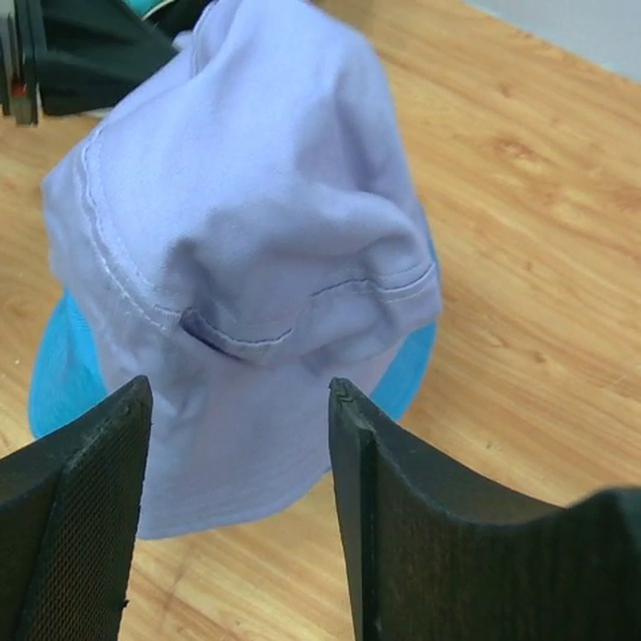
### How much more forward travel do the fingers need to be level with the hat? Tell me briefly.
0.035 m along the approach axis.

